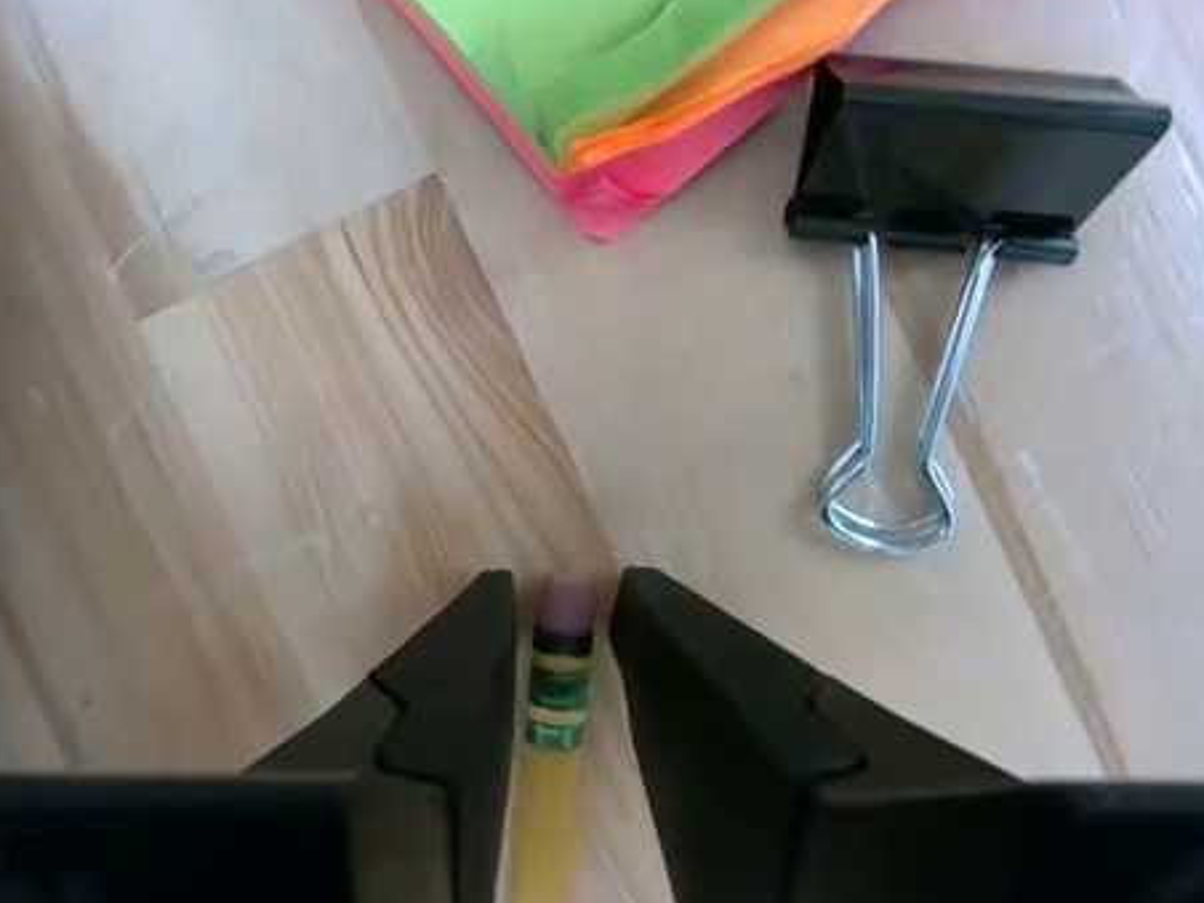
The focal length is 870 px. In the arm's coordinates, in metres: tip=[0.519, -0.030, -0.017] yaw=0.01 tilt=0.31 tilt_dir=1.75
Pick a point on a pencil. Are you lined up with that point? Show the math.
Pencil: pixel (552, 749)
Spot straight below the gripper: (576, 615)
Gap right in the picture: about -0.003 m
Gap up in the picture: about -0.011 m
Picture right, in the arm's axes = (cos(yaw), sin(yaw)) = (cos(0.01), sin(0.01)) = (1.000, 0.010)
Picture up, in the arm's axes = (-sin(yaw), cos(yaw)) = (-0.010, 1.000)
Move = gap right * picture right + gap up * picture up = -0.003 * (1.000, 0.010) + (-0.011) * (-0.010, 1.000) = (-0.003, -0.011) m
Target = tip + move = (0.519, -0.030) + (-0.003, -0.011) = (0.516, -0.041) m
Distance to move = sqrt((-0.003)^2 + (-0.011)^2) = 0.011 m
Lined up (within 0.02 m)? 0.011 < 0.02, so yes
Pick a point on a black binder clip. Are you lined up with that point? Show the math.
Black binder clip: pixel (949, 214)
Spot straight below the gripper: (576, 615)
Gap right in the picture: about 0.036 m
Gap up in the picture: about 0.045 m
Picture right, in the arm's axes = (cos(yaw), sin(yaw)) = (cos(0.01), sin(0.01)) = (1.000, 0.010)
Picture up, in the arm's axes = (-sin(yaw), cos(yaw)) = (-0.010, 1.000)
Move = gap right * picture right + gap up * picture up = 0.036 * (1.000, 0.010) + 0.045 * (-0.010, 1.000) = (0.036, 0.045) m
Target = tip + move = (0.519, -0.030) + (0.036, 0.045) = (0.555, 0.015) m
Distance to move = sqrt(0.036^2 + 0.045^2) = 0.058 m
Lined up (within 0.02 m)? 0.058 >= 0.02, so no
